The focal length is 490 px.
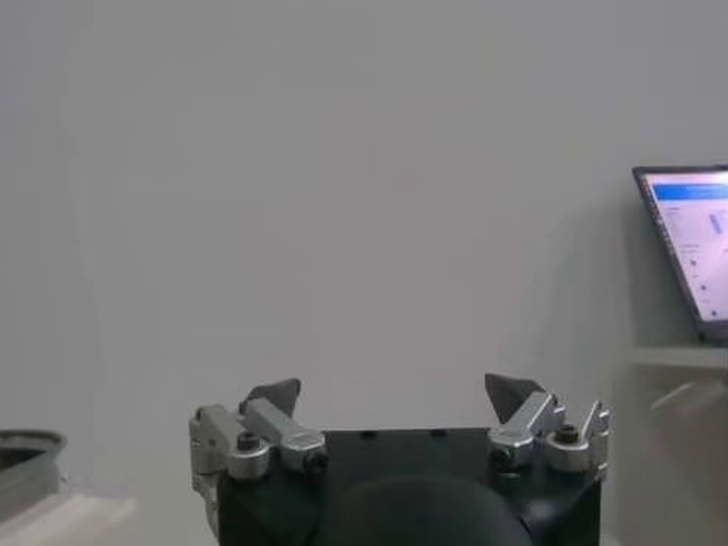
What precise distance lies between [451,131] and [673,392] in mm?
448

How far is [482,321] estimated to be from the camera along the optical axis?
2.189 ft

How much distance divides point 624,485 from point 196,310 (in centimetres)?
62.7

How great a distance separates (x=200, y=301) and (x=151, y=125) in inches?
9.20

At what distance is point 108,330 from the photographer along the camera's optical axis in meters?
0.600

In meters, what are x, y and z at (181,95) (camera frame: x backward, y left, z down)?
(-0.641, 0.235, -0.229)

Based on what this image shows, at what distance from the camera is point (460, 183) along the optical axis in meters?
0.683

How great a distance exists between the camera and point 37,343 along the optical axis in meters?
0.586

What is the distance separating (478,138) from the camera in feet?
2.277

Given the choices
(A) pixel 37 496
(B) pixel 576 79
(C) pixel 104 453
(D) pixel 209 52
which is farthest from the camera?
(B) pixel 576 79

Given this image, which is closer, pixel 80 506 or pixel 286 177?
pixel 80 506

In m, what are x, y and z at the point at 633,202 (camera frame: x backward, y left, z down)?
(-0.716, -0.405, -0.106)

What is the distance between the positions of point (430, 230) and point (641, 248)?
323 millimetres

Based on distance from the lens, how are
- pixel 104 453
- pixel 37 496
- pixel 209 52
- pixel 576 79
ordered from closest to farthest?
1. pixel 37 496
2. pixel 104 453
3. pixel 209 52
4. pixel 576 79

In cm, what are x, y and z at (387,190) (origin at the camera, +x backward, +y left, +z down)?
(-66.8, -3.3, -11.2)

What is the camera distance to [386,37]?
2.261 feet

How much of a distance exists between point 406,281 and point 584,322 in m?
0.266

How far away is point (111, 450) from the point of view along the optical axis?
587 millimetres

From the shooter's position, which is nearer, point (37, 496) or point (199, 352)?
point (37, 496)

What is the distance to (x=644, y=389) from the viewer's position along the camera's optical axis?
2.214 ft

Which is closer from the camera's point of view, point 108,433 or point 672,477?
point 108,433

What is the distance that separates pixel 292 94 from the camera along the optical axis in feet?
2.174

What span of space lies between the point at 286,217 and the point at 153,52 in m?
0.272
